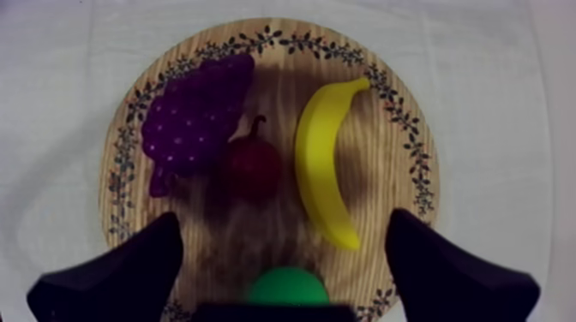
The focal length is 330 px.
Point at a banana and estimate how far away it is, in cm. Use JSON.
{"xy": [323, 163], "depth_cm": 25.3}
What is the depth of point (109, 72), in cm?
25.4
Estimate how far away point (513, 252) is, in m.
0.333
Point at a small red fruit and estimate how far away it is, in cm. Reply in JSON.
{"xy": [252, 167], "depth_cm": 23.6}
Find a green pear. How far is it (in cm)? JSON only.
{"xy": [287, 289], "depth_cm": 22.9}
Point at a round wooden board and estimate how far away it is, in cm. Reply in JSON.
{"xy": [418, 146], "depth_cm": 29.6}
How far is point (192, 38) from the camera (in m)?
0.263
